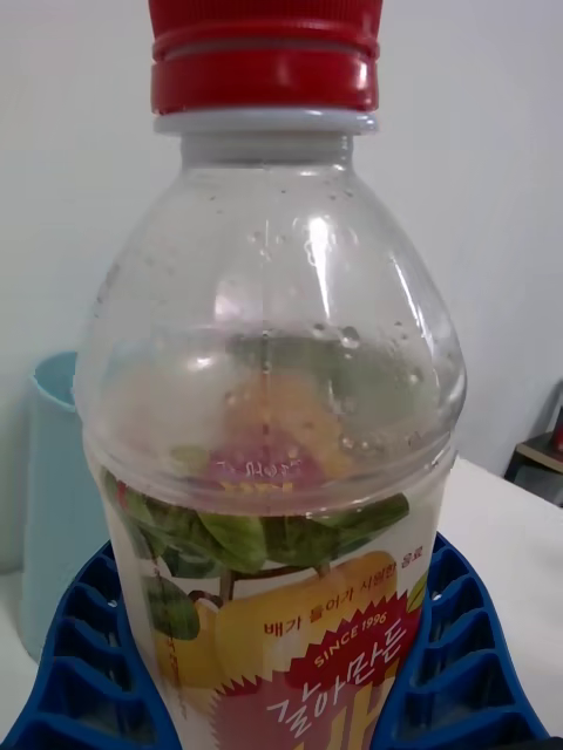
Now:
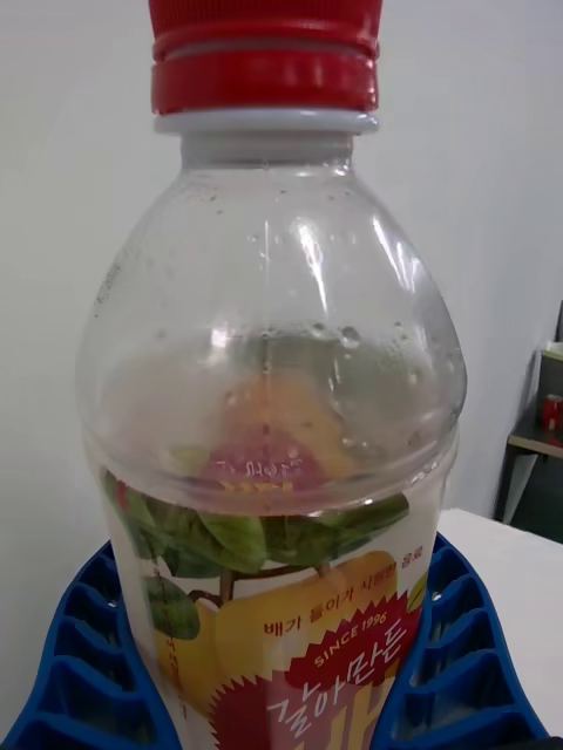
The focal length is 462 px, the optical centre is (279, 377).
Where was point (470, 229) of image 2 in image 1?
[490, 206]
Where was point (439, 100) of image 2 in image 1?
[471, 96]
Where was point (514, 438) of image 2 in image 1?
[523, 448]
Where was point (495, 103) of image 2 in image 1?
[528, 117]
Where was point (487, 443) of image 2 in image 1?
[488, 423]
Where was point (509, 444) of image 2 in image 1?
[517, 452]
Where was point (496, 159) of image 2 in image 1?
[524, 162]
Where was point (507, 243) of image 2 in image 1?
[530, 239]
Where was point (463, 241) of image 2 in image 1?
[481, 213]
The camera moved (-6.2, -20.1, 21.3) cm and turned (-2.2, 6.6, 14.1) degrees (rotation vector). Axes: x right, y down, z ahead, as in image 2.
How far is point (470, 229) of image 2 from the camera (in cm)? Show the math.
In image 1: (490, 206)
Lens distortion: small
With the camera's turn undone = (490, 206) rotated by (2.2, -6.6, -14.1) degrees = (384, 154)
Parallax in x = 384 - 470 = -86 px
Pixels from centre = 384 - 279 = 105 px
Depth = (focal length * move right - pixels from centre * move ahead) / parallax = (462 * (-6.2) - 105 * 21.3) / (-86) = (-2864.4 - 2236.5) / (-86) = -5100.9 / (-86) = 59.3 cm
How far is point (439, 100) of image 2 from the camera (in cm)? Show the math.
In image 1: (471, 96)
Lens distortion: small
With the camera's turn undone = (471, 96) rotated by (2.2, -6.6, -14.1) degrees = (341, 49)
Parallax in x = 341 - 439 = -98 px
Pixels from centre = 341 - 279 = 62 px
Depth = (focal length * move right - pixels from centre * move ahead) / parallax = (462 * (-6.2) - 62 * 21.3) / (-98) = (-2864.4 - 1320.6) / (-98) = -4185 / (-98) = 42.7 cm
